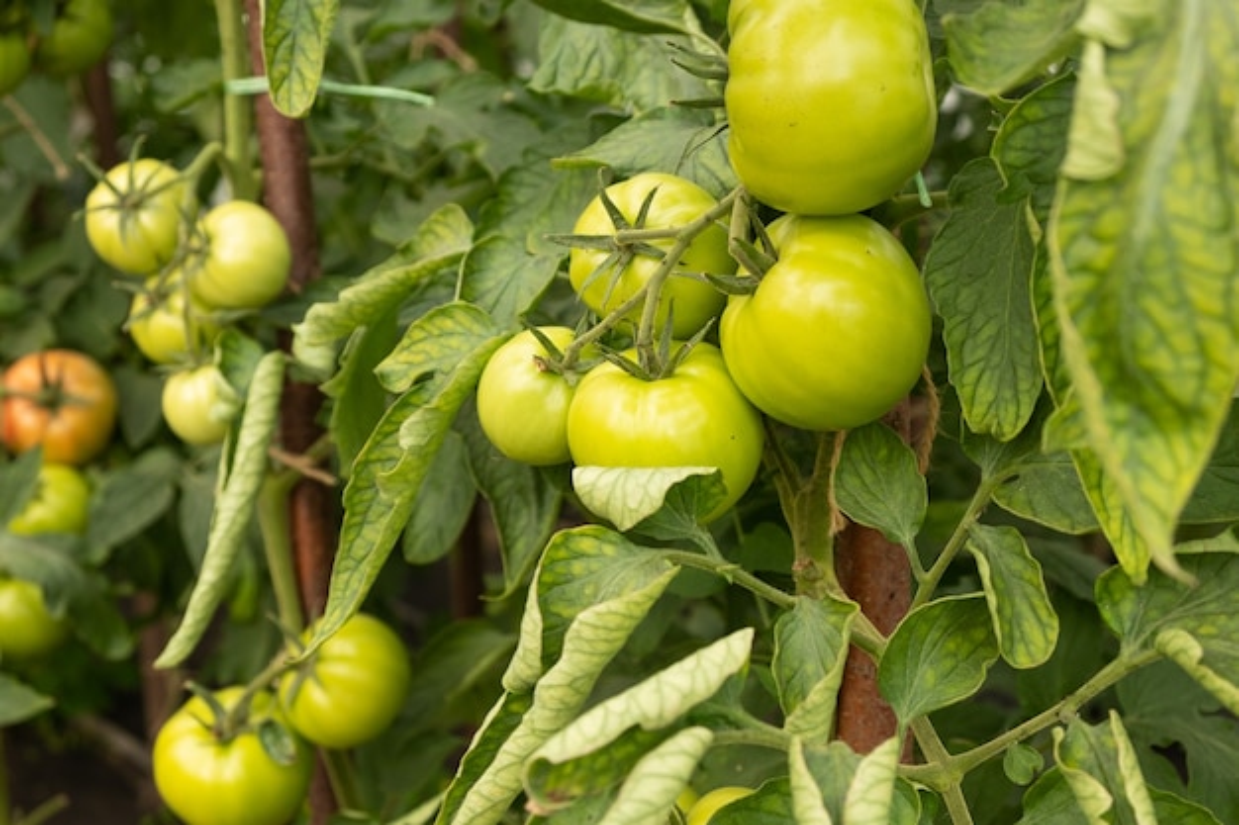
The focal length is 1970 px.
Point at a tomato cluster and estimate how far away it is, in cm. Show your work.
Pixel: (185, 279)
Edge pixels: (153, 159), (222, 438)
Size in the image = √((222 − 153)² + (438 − 159)²) = 287 px
Real size ≈ 14.5 cm
Depth = focal length × real size ÷ size in the image = 1970 × 14.5 ÷ 287 = 99.5 cm
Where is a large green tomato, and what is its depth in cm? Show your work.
Pixel: (830, 325)
Edge pixels: (780, 420), (879, 226)
Size in the image = √((879 − 780)² + (420 − 226)²) = 218 px
Real size ≈ 7.2 cm
Depth = focal length × real size ÷ size in the image = 1970 × 7.2 ÷ 218 = 65.1 cm
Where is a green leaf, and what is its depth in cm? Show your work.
Pixel: (400, 459)
Edge pixels: (309, 649), (472, 309)
Size in the image = √((472 − 309)² + (649 − 309)²) = 377 px
Real size ≈ 13.9 cm
Depth = focal length × real size ÷ size in the image = 1970 × 13.9 ÷ 377 = 72.6 cm
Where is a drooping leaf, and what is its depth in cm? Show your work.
Pixel: (986, 301)
Edge pixels: (972, 161), (1000, 440)
Size in the image = √((1000 − 972)² + (440 − 161)²) = 280 px
Real size ≈ 9.5 cm
Depth = focal length × real size ÷ size in the image = 1970 × 9.5 ÷ 280 = 66.8 cm
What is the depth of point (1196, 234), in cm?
51.5
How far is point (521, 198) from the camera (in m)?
0.835
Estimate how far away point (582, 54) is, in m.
0.835
